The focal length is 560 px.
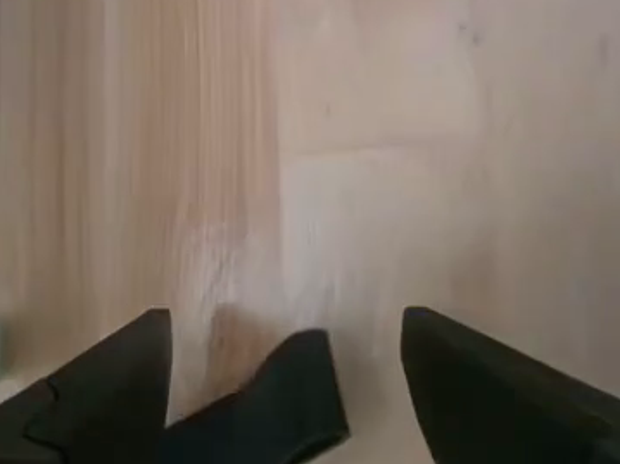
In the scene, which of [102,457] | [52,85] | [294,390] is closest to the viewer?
[102,457]

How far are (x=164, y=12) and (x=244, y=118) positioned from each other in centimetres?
3.5

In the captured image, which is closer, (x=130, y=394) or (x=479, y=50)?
(x=130, y=394)

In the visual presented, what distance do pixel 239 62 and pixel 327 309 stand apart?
61mm

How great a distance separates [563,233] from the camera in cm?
11.7

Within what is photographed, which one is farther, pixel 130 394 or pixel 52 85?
pixel 52 85

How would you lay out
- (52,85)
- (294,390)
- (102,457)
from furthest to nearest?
(52,85)
(294,390)
(102,457)

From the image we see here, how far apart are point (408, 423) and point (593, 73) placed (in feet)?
0.263

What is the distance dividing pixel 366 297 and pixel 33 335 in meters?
0.080

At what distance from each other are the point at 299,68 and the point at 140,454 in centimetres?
8.8

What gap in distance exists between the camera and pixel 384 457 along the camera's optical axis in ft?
0.380

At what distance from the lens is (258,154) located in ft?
0.418

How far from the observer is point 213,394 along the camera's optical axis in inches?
4.80

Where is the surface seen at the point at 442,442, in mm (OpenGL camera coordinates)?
(21, -34, -93)

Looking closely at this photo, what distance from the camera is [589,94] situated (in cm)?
12.0

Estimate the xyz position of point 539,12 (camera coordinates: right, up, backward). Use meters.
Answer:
(0.047, 0.046, -0.123)

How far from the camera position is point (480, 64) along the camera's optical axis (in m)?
0.123

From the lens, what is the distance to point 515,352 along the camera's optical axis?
0.088 metres

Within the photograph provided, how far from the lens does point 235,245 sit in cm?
12.5

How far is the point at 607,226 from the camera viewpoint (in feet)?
0.381

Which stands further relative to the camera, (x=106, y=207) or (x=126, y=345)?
(x=106, y=207)

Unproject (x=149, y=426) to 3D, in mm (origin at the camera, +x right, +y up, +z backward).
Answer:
(-25, -31, -85)

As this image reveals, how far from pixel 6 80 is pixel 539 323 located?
140 mm
